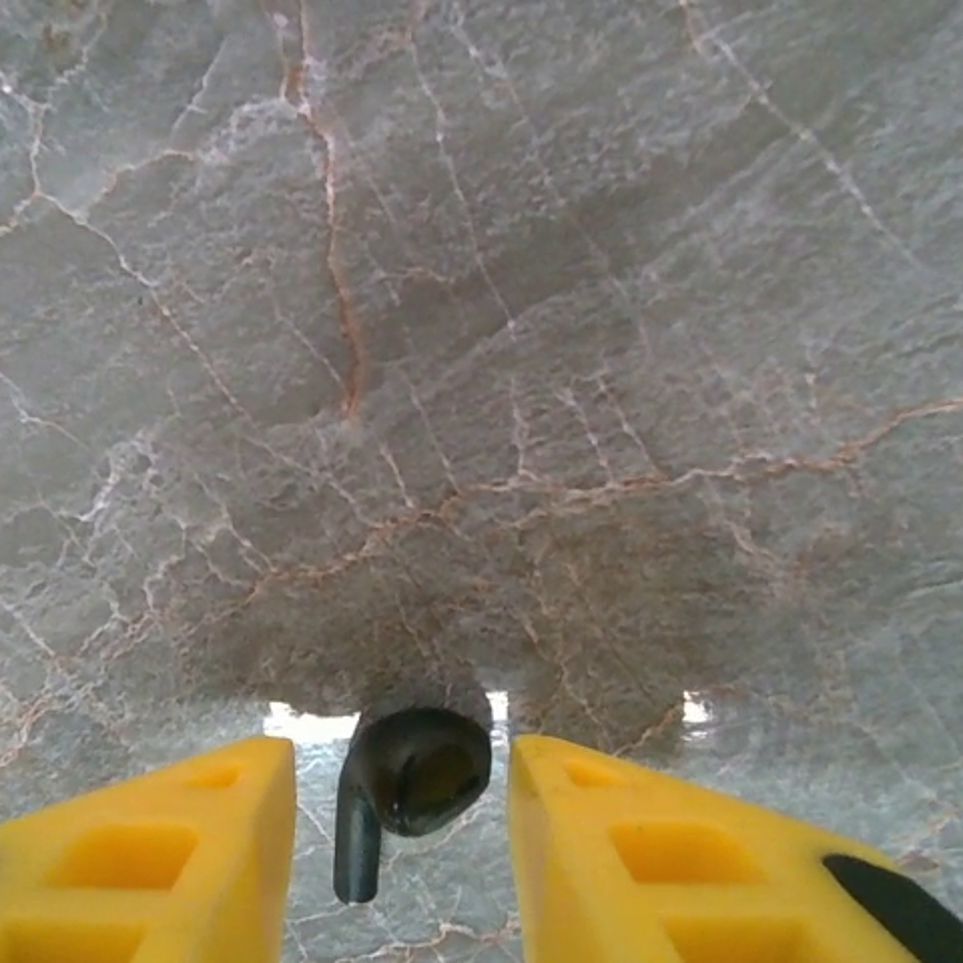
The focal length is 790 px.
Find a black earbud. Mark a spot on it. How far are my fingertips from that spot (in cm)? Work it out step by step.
Where the fingertips would meet: at (402, 769), depth ≈ 9.3 cm
Black earbud: at (416, 767), depth ≈ 9.4 cm
Ahead = object depth − fingertip depth = 9.4 − 9.3 = 0.1 cm
Right of the fingertips ≈ 0.2 cm
Down from the fingertips ≈ 0.0 cm
Straight-line distance = √(ahead² + right² + down²) = √(0.1² + 0.2² + 0.0²) = 0.2 cm
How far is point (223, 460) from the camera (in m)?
0.095
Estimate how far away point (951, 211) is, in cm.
7.7
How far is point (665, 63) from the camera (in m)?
0.077
